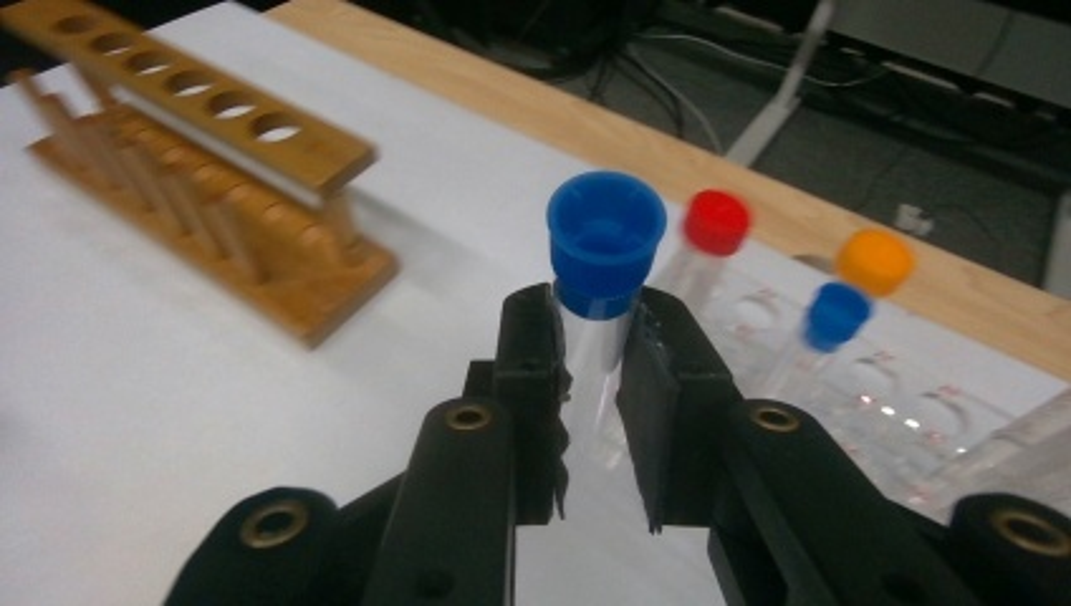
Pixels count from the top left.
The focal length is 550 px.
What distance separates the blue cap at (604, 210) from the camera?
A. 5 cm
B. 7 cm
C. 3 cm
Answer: B
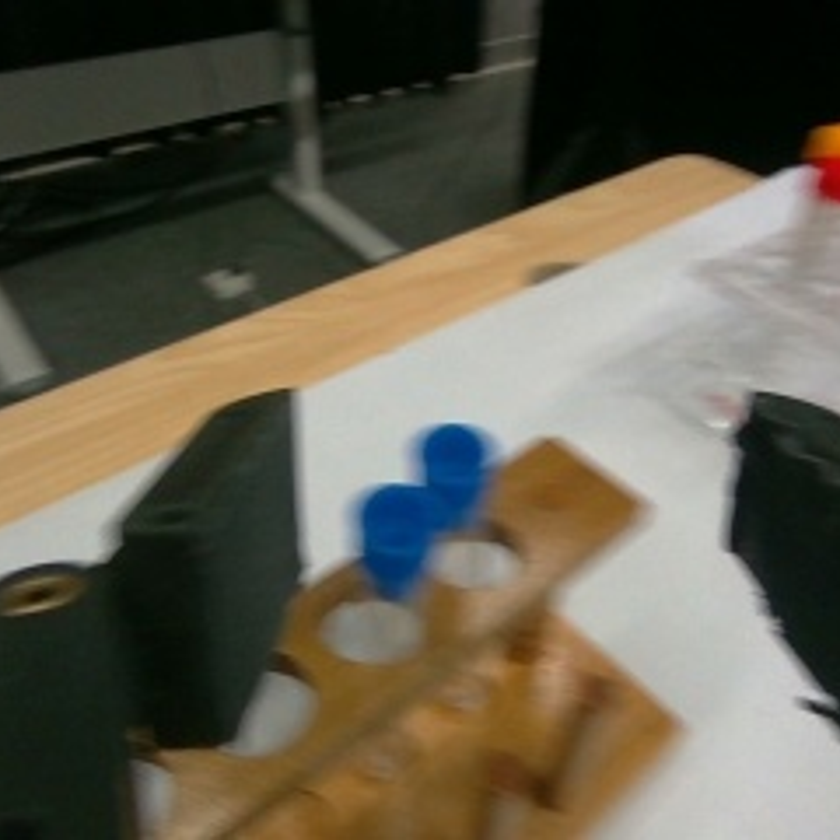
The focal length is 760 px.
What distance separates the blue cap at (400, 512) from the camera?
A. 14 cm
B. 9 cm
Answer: A
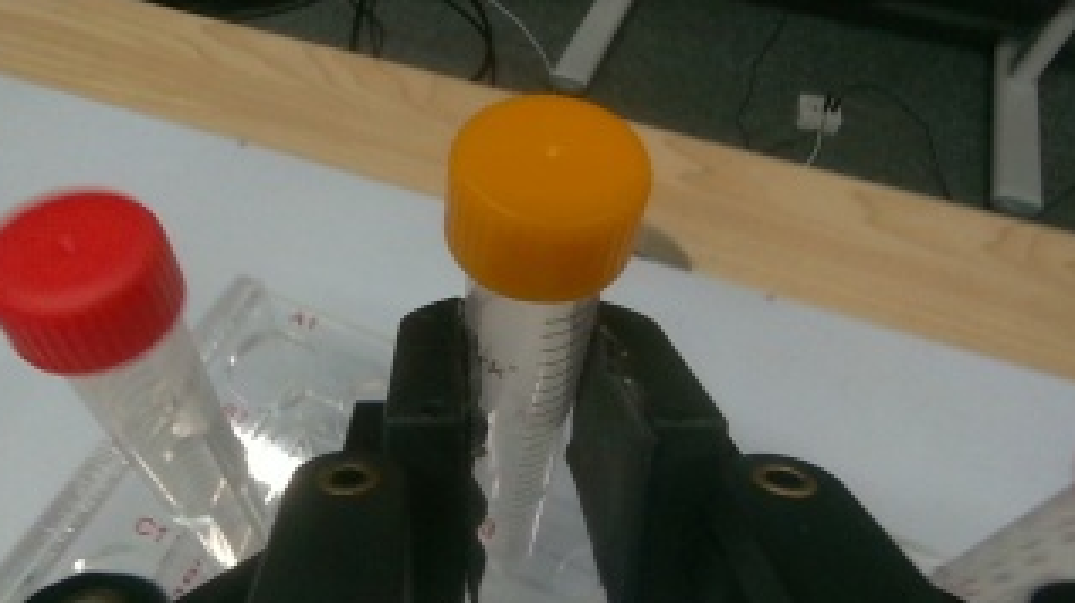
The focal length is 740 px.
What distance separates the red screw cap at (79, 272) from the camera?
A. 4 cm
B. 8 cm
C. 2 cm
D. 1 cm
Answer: B
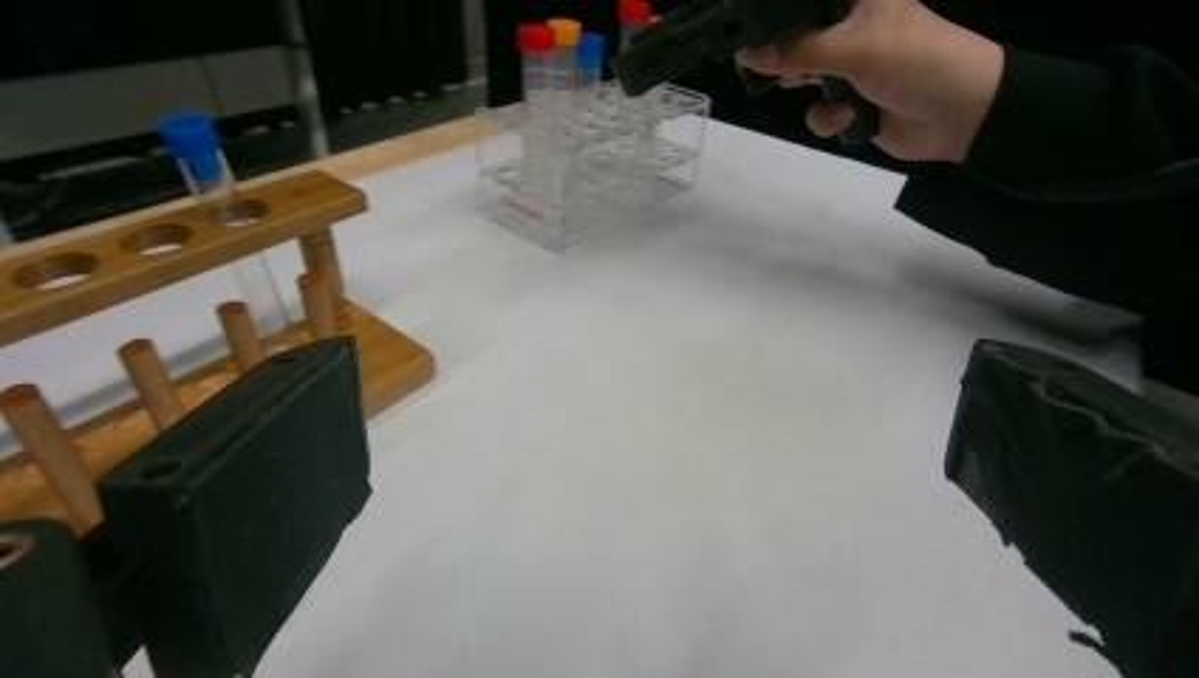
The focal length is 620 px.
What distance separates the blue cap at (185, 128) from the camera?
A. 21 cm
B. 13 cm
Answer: A
